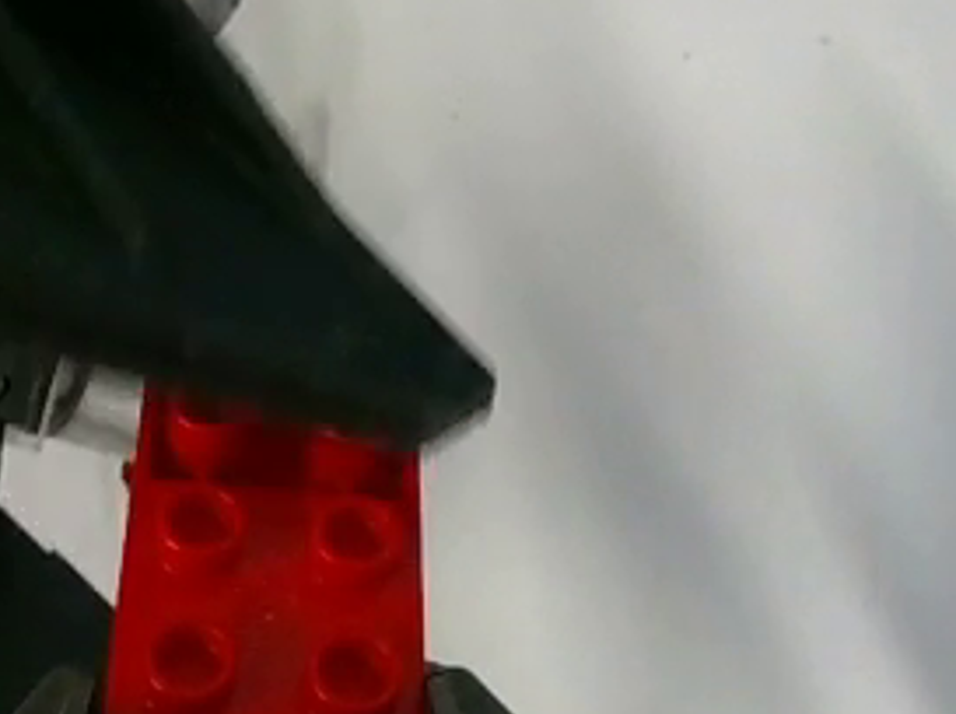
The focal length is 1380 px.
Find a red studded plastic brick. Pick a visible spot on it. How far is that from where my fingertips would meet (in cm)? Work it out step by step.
Where the fingertips would meet: pixel (262, 697), depth: about 14.9 cm
Red studded plastic brick: pixel (267, 663), depth: about 13.4 cm
Forward = object depth - fingertip depth = 13.4 - 14.9 = -1.5 cm
Right of the fingertips: about 0.1 cm
Down from the fingertips: about -0.5 cm
Distance = sqrt(forward^2 + right^2 + down^2) = sqrt((-1.5)^2 + 0.1^2 + (-0.5)^2) = 1.6 cm
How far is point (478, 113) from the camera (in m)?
0.55
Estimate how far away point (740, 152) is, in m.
0.42
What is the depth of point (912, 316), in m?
0.36
